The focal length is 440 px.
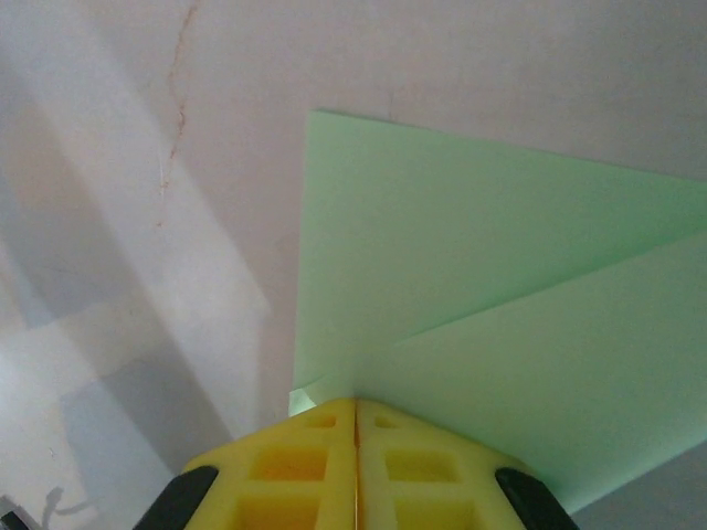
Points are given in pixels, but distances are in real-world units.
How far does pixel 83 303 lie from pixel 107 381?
0.115 feet

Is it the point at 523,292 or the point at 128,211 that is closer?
the point at 523,292

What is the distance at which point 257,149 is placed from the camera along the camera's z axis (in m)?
0.086

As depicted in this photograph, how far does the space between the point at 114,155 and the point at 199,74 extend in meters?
0.044

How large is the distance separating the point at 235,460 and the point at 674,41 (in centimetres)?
7.8

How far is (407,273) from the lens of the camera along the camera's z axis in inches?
2.98

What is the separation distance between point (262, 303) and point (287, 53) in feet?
0.175

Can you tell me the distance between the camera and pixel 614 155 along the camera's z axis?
5.3cm

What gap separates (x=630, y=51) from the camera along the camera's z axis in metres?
0.049

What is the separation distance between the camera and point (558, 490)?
71 millimetres

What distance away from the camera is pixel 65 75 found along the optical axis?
11.6cm

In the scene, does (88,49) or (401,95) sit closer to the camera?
(401,95)

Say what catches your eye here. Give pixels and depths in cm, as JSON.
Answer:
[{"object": "paper", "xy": [497, 287], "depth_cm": 6.7}]

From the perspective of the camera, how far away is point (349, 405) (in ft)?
0.282

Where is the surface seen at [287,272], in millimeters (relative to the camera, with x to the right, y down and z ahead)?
(-14, 2, 93)

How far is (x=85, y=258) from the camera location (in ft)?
0.483

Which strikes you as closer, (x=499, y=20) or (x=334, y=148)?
(x=499, y=20)

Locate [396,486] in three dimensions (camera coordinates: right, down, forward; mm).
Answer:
(6, 31, 60)
